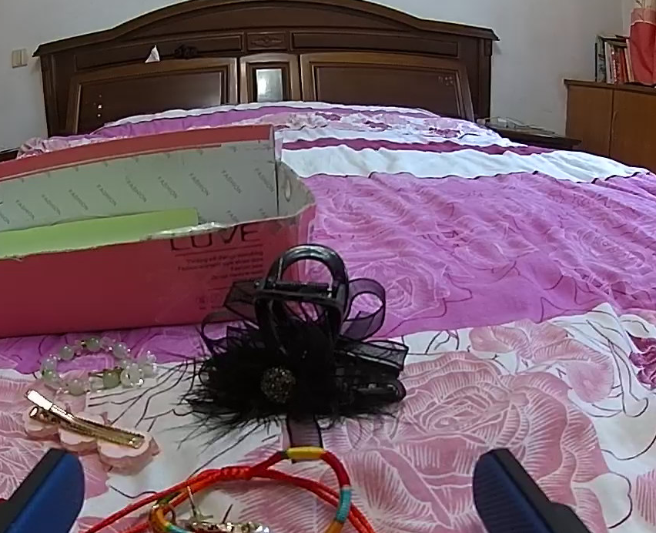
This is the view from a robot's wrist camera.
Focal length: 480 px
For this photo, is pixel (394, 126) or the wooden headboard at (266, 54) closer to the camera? That's pixel (394, 126).
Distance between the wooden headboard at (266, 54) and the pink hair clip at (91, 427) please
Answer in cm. 197.0 centimetres
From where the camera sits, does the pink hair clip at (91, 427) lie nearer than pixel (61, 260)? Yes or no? Yes.
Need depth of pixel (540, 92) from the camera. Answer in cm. Roughly 211.3 centimetres from the viewpoint.
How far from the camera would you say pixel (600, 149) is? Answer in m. I'd say 1.895 metres.
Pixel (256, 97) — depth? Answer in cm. About 185.4 centimetres from the camera.
